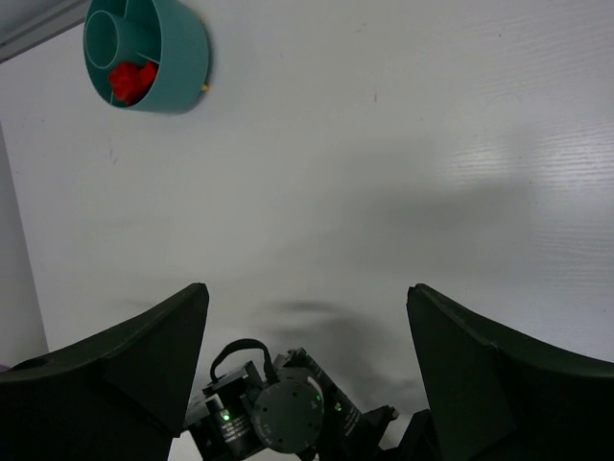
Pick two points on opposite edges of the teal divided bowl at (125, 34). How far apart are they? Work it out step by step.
Physical size ≈ 14.6 cm
Edges: (85, 56), (209, 56)
Size in pixels = 209 - 85 = 124 px
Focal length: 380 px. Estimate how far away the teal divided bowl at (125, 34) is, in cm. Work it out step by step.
Distance from the camera = focal length · physical size / size in pixels = 380 · 14.6 / 124 = 44.7 cm
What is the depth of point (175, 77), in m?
0.455
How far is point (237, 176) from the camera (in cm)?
52.1
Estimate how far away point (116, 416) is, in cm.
7.8
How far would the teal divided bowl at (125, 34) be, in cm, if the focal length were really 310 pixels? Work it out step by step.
Distance from the camera = focal length · physical size / size in pixels = 310 · 14.6 / 124 = 36.5 cm
